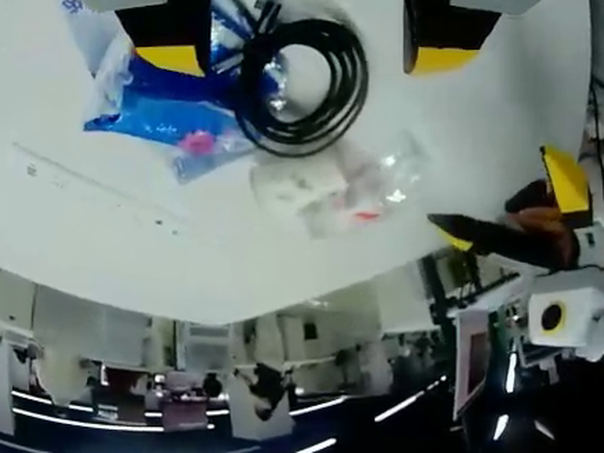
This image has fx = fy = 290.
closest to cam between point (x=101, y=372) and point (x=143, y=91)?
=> Point (x=143, y=91)
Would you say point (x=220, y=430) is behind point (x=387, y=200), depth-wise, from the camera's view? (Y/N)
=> Y
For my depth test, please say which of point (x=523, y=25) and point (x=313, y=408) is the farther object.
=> Point (x=313, y=408)
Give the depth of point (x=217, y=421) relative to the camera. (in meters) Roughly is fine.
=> 4.2 m
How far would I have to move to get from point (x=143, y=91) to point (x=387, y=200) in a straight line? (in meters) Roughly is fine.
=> 0.3 m
